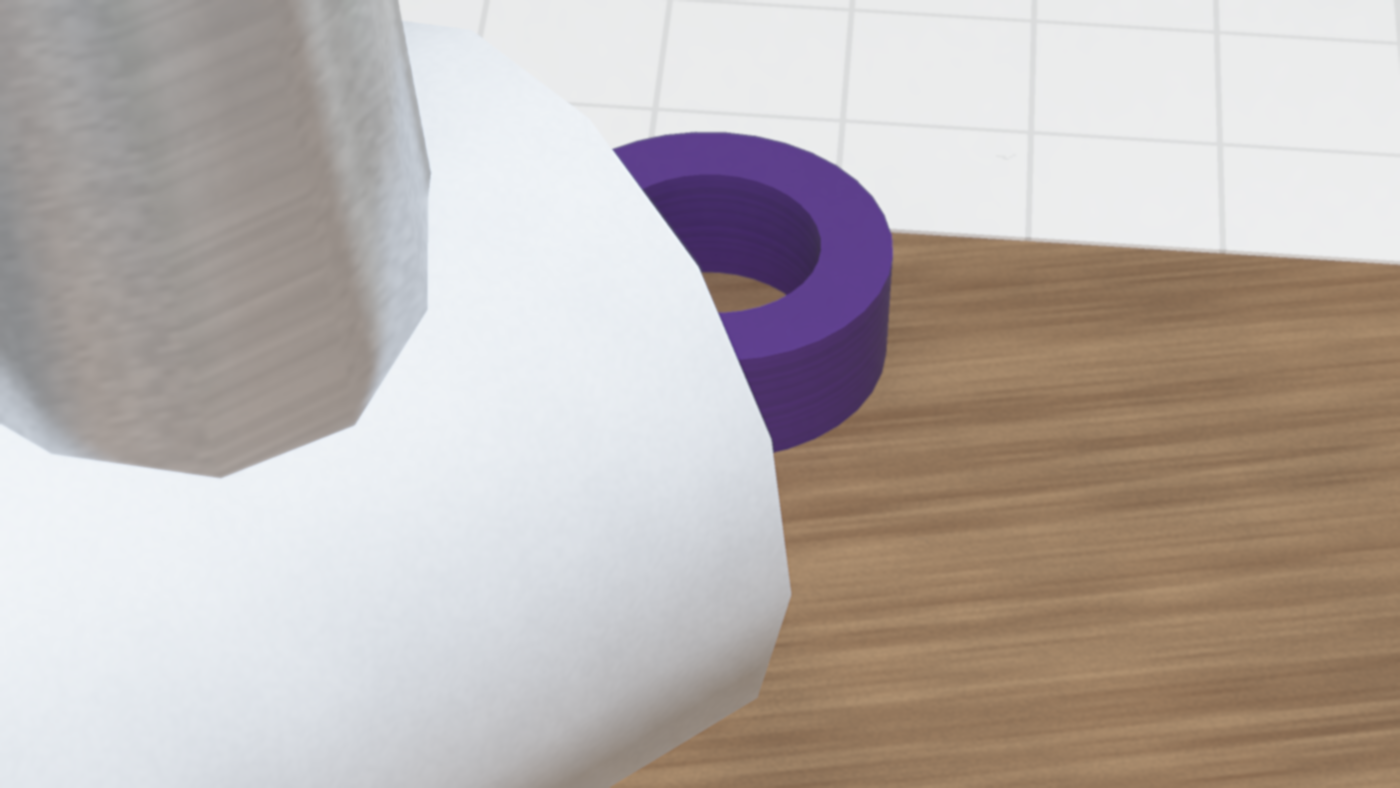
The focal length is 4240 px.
Seen from the camera, the spot at x=684, y=554 lies at a depth of 383 millimetres.
The camera is separated from the spot at x=1022, y=229 by 652 millimetres.
In terms of distance to the camera, between the spot at x=814, y=165 and the spot at x=652, y=228 the larger belongs to the spot at x=814, y=165.
The spot at x=1077, y=120 is farther from the camera than the spot at x=529, y=217 by 294 millimetres.
Seen from the camera, the spot at x=794, y=601 lies at a depth of 591 millimetres.
In the real scene, the spot at x=684, y=554 and the spot at x=529, y=217 are separated by 34 millimetres, point to point.
